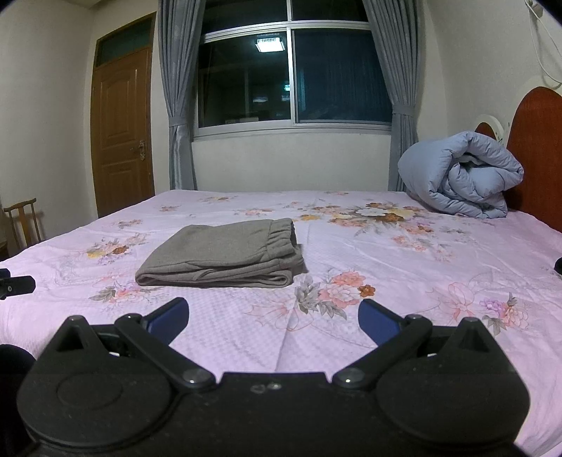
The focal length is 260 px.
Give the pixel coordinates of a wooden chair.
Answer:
(25, 221)

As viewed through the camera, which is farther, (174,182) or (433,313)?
(174,182)

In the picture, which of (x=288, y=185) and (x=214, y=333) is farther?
(x=288, y=185)

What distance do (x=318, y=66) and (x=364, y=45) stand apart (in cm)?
44.1

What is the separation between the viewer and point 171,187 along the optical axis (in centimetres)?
189.4

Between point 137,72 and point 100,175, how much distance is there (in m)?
1.066

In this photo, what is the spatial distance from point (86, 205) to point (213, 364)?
9.011 feet

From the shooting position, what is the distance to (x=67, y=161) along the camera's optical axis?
1.852 metres

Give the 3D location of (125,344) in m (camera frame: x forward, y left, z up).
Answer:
(0.074, 0.052, -0.036)

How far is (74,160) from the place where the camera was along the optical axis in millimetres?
1943

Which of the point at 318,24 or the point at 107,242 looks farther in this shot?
the point at 318,24

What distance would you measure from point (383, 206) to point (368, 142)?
99.0 cm

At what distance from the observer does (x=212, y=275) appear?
1.377 ft

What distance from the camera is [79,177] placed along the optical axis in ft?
6.700

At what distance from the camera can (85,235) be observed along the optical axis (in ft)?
2.496

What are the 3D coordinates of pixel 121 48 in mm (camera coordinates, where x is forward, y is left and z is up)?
(1713, 1536, 1905)

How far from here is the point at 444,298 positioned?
347mm

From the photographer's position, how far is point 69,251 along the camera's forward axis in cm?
61.9
